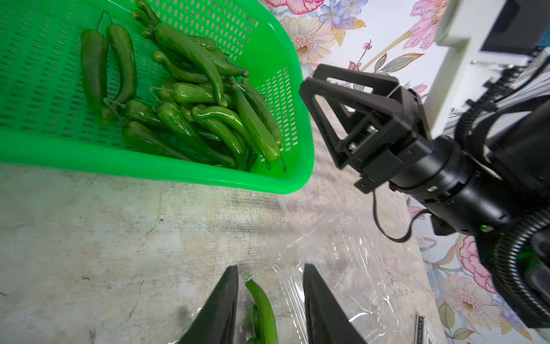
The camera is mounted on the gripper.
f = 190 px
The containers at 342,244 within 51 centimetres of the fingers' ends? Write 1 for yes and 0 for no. 1
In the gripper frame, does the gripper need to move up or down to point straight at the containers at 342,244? down
